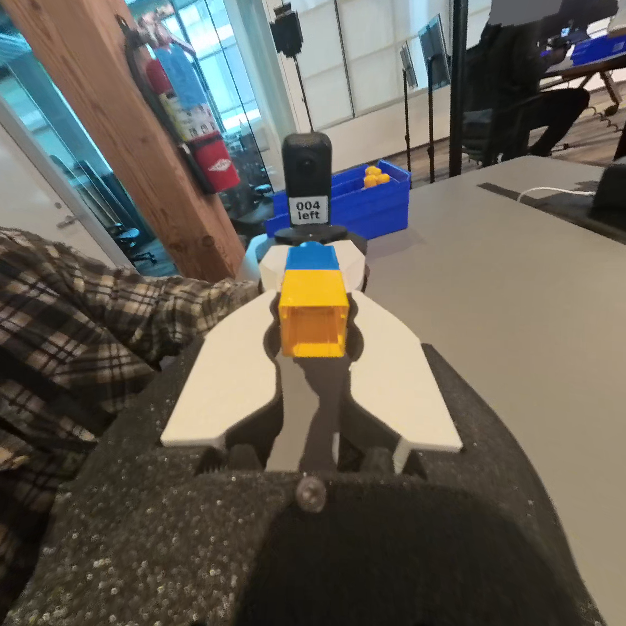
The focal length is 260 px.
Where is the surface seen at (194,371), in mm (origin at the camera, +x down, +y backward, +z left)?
(18, -80, 36)

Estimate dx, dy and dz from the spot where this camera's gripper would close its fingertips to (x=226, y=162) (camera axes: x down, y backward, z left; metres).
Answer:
(-0.415, -0.596, 0.245)

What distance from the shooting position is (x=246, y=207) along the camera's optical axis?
2611 mm

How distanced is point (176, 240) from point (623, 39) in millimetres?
2626

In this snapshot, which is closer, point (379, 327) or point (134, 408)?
point (134, 408)

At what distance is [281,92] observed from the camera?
151.95 inches

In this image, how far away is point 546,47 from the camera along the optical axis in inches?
69.60

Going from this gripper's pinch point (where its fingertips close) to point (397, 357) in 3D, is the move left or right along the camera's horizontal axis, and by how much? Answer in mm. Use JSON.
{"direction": "right", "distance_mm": 28}

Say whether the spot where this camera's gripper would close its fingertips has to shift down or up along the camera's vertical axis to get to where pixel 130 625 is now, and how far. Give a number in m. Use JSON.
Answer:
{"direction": "down", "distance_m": 0.052}

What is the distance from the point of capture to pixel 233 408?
0.227 feet

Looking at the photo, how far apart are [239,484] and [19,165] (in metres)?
2.575

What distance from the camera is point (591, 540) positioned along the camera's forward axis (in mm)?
151

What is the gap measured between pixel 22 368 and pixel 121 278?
16.9cm

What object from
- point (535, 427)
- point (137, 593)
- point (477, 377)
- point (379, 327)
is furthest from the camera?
point (477, 377)

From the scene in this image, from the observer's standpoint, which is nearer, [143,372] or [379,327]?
[379,327]

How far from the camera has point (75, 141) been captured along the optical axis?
11.736 ft

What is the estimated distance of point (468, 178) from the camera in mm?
663

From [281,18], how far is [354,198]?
10.702ft

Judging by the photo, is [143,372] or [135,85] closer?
[143,372]

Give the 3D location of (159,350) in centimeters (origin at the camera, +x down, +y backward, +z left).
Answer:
(6.1, -43.2, 25.2)

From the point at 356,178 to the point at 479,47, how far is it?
1949 mm

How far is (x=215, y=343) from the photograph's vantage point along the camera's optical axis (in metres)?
0.091

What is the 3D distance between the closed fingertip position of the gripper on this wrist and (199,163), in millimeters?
760

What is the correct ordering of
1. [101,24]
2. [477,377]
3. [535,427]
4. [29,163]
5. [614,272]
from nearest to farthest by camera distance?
[535,427]
[477,377]
[614,272]
[101,24]
[29,163]

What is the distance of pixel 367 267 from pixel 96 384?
419mm

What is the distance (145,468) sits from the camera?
0.185 ft

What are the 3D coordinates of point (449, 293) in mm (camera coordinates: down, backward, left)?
(-26, -349, -181)
